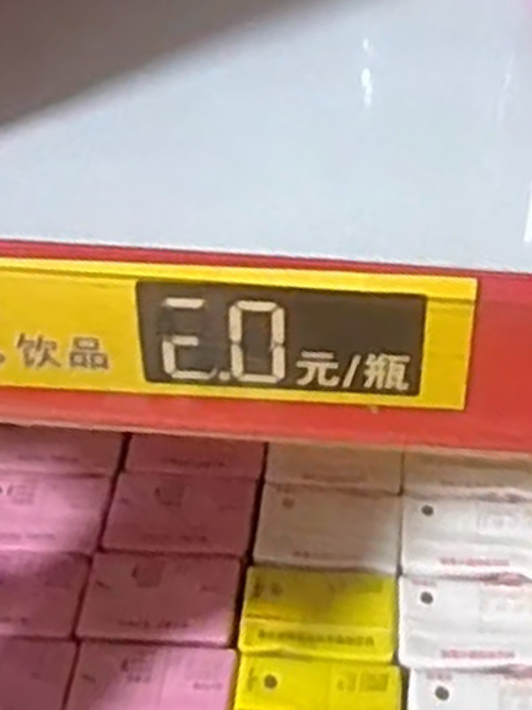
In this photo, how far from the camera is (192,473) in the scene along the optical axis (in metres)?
0.501

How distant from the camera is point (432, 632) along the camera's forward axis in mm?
439

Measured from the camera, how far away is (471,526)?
47.5 cm

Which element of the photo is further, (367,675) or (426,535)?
(426,535)

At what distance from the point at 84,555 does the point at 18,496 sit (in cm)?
4.5

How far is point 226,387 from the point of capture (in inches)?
8.63

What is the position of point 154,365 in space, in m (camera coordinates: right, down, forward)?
(-0.022, 0.002, 0.218)

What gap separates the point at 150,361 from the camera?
21.8 centimetres

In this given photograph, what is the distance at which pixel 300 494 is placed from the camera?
19.23 inches

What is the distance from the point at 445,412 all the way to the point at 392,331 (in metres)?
0.022

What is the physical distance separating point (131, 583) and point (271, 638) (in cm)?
6.6

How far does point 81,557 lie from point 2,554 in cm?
3.4

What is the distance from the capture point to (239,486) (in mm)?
494

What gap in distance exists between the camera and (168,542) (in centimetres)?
47.6

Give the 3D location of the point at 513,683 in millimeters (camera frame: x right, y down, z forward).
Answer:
(100, 132, 424)

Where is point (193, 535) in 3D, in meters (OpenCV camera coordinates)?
(-0.031, 0.080, 0.478)

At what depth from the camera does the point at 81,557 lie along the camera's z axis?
470 millimetres

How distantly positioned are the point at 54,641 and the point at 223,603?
7.0cm
